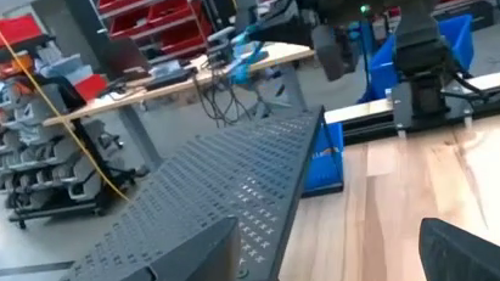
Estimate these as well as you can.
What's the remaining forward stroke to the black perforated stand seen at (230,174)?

Approximately 310 millimetres.

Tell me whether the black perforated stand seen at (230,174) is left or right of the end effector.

Left.

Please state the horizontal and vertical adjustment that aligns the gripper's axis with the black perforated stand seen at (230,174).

Left by 85 millimetres, then down by 98 millimetres.

